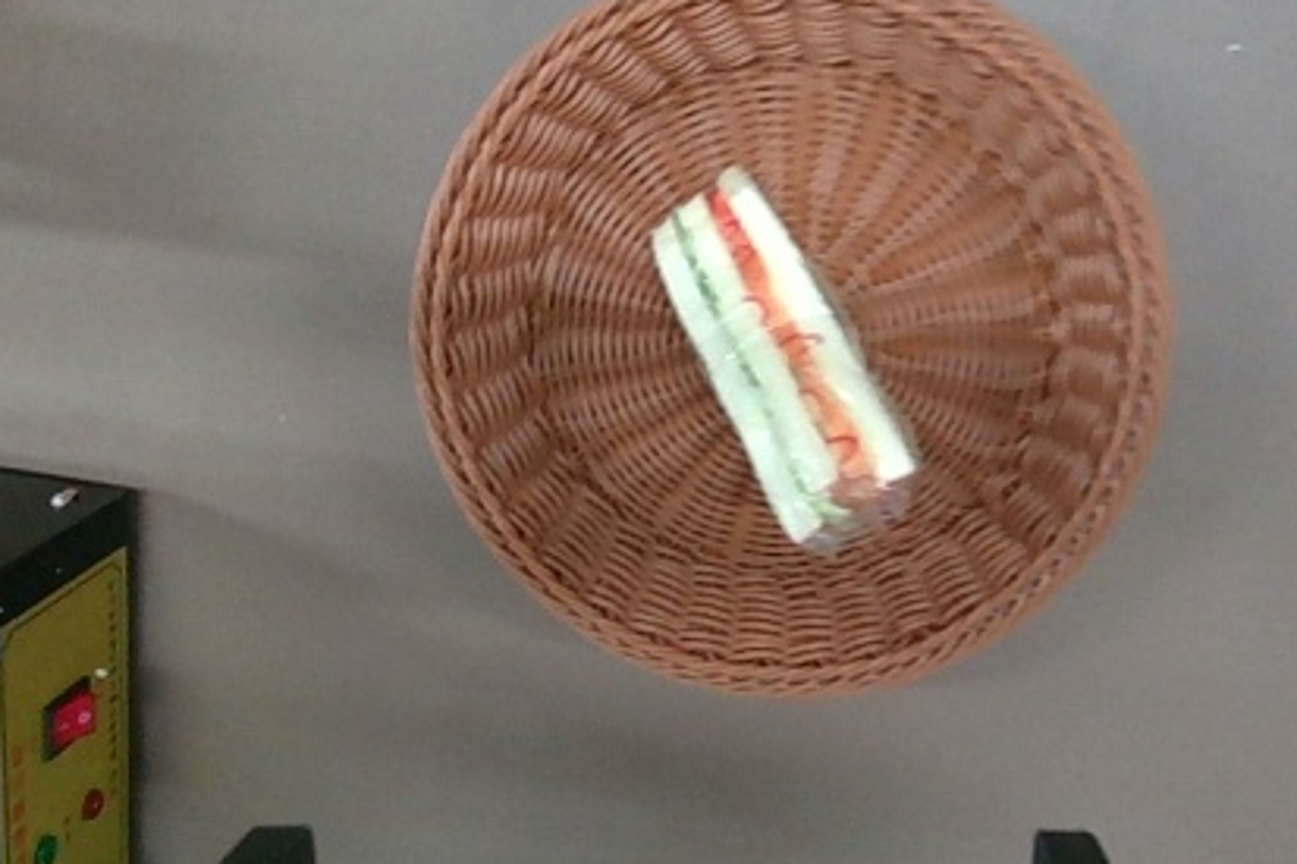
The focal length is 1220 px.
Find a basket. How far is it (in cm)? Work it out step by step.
Pixel: (789, 315)
Opposite edges: (412, 322), (1169, 322)
Size in the image = 1169 - 412 = 757 px
Actual size ≈ 29.2 cm
Distance from the camera = focal length · actual size / size in the image = 1220 · 29.2 / 757 = 47.1 cm
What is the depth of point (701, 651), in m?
0.52
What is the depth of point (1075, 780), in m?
0.58
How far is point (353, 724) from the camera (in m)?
0.58
